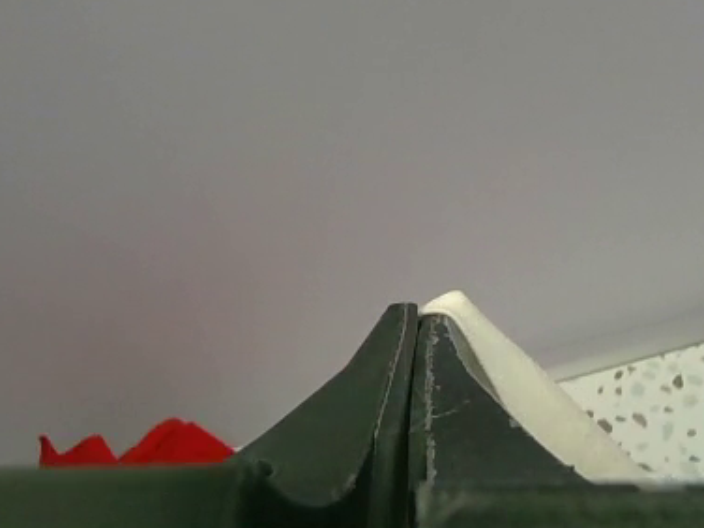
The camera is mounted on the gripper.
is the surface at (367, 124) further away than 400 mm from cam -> Yes.
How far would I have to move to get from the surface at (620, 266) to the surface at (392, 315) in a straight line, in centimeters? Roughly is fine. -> 69 cm.
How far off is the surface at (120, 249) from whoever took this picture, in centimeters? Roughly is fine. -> 63 cm.
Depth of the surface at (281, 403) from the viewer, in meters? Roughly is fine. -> 0.80 m.
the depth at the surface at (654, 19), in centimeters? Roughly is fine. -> 57 cm.
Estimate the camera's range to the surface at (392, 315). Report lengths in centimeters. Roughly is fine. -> 14 cm.
